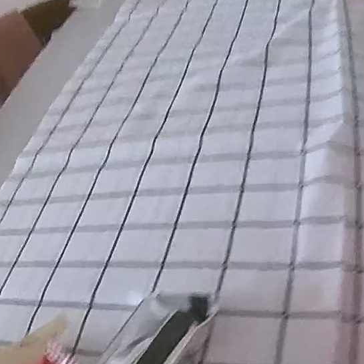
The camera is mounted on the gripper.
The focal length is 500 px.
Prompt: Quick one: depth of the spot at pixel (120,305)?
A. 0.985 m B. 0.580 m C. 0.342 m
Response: C.

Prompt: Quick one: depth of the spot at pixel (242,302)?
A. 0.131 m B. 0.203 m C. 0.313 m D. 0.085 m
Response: C.

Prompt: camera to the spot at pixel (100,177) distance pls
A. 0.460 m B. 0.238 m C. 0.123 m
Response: A.

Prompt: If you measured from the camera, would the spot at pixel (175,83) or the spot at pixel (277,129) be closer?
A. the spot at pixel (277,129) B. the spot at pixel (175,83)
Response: A.

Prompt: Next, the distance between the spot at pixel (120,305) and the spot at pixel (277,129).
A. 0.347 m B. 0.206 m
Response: B.

